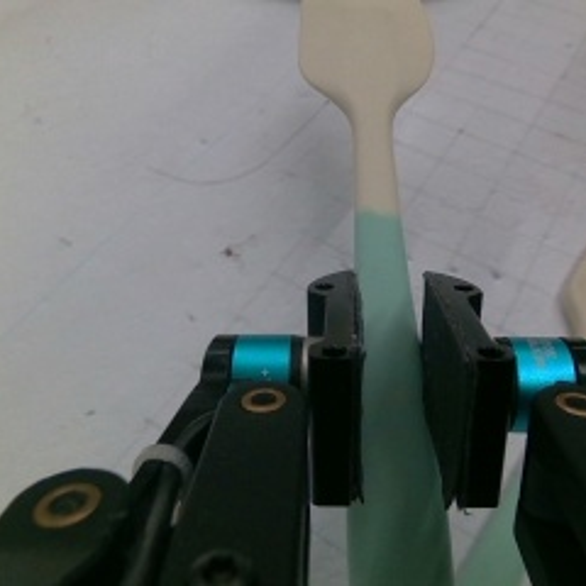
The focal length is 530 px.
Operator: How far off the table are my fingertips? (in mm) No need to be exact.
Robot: The tips are 43 mm up.
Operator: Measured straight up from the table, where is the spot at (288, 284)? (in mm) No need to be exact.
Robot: Its height is 0 mm.
